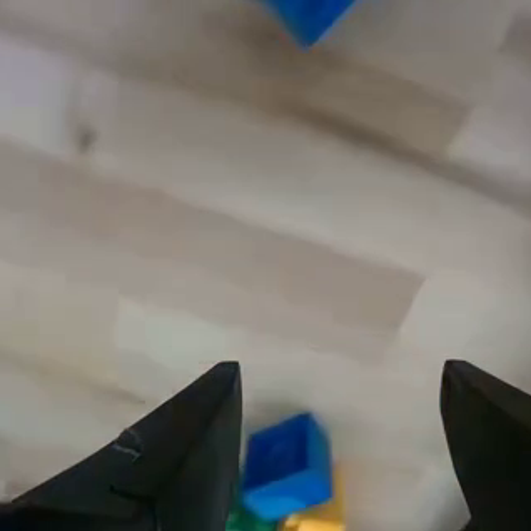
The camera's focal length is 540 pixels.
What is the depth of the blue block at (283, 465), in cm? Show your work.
Actual size ≈ 3.7 cm
Endpoints: (269, 427), (300, 510)
Apparent size = √((300 - 269)² + (510 - 427)²) = 89 px
Depth = focal length · actual size / apparent size = 540 · 3.7 / 89 = 22.4 cm
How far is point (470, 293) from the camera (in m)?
0.200
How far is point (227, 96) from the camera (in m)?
0.164
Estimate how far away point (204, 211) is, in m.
0.184
